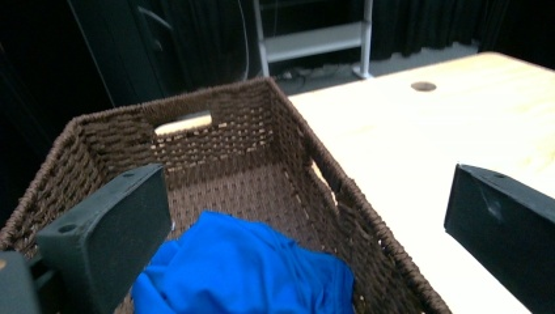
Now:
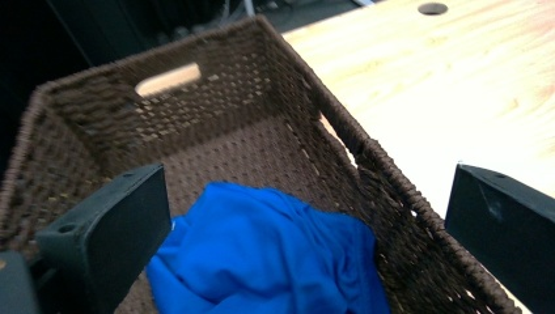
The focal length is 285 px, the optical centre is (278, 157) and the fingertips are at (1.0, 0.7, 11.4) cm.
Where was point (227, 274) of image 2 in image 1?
[208, 295]
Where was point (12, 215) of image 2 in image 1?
[25, 218]
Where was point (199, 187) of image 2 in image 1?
[195, 219]
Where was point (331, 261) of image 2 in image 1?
[310, 295]
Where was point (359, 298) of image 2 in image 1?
out of view
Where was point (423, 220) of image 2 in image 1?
[386, 246]
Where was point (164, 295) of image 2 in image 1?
[146, 310]
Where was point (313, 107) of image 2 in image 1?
[305, 154]
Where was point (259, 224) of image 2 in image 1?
[245, 251]
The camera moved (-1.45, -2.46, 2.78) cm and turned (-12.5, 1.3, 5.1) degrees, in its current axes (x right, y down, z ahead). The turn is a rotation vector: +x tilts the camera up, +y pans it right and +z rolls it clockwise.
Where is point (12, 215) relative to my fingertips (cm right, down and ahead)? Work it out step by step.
Same point in image 1: (25, 218)
Lens distortion: small
Without the rotation = (25, 218) rotated by (12.5, -1.3, -5.1) degrees = (25, 178)
Parallax in y = 178 - 215 = -37 px
Pixels from centre = 178 - 157 = 21 px
Depth = (focal length * move down - pixels from centre * move ahead) / parallax = (285 * (-2.46) - 21 * 2.78) / (-37) = (-701.1 - 58.38) / (-37) = -759.48 / (-37) = 20.5 cm
Right of the camera: about -19.3 cm
Down from the camera: about 4.2 cm
From the fingertips = (right, down, depth) - fingertips = (-19.3, 4.2, 20.5) - (1.0, 0.7, 11.4) = (-20.3, 3.5, 9.1) cm
Between the fingers? no
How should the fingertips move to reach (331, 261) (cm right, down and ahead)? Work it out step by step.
Same point in image 1: (310, 295)
Lens distortion: small
Without the rotation = (310, 295) rotated by (12.5, -1.3, -5.1) degrees = (310, 222)
Parallax in y = 222 - 261 = -39 px
Pixels from centre = 222 - 157 = 65 px
Depth = (focal length * move down - pixels from centre * move ahead) / parallax = (285 * (-2.46) - 65 * 2.78) / (-39) = (-701.1 - 180.7) / (-39) = -881.8 / (-39) = 22.6 cm
Right of the camera = (x - centre x) * depth / focal length = (331 - 278) * 22.6 / 285 = 4.2 cm
Down from the camera = (y - centre y) * depth / focal length = (261 - 157) * 22.6 / 285 = 8.2 cm
From the fingertips = (right, down, depth) - fingertips = (4.2, 8.2, 22.6) - (1.0, 0.7, 11.4) = (3.2, 7.5, 11.2) cm
Between the fingers? no
